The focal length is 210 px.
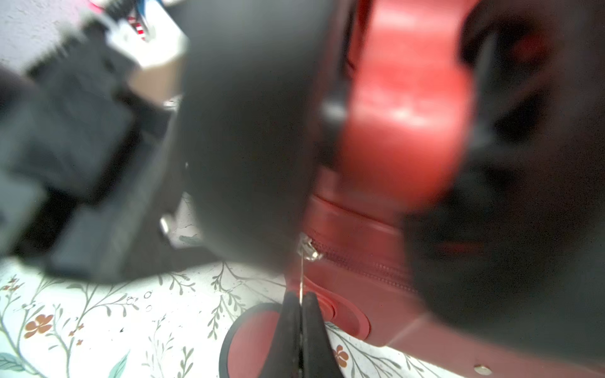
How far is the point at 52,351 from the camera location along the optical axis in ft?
0.519

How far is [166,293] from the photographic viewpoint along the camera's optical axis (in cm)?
19.7

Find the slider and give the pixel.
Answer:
(307, 249)

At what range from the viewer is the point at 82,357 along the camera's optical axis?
6.23 inches

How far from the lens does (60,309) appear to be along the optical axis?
0.178m

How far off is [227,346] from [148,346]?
61 millimetres

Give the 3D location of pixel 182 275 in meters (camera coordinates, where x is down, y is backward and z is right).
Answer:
(0.084, -0.211, -0.116)

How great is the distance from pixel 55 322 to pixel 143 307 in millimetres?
61

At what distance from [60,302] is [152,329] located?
0.084 meters

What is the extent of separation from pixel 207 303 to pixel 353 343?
137mm

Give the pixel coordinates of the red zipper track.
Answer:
(370, 269)

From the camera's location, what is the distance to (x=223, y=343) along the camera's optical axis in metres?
0.176

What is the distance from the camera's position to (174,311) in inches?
7.38

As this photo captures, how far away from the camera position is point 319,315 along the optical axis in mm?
78

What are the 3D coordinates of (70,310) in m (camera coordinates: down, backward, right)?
(0.098, -0.177, -0.192)

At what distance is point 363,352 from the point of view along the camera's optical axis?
18.6 cm
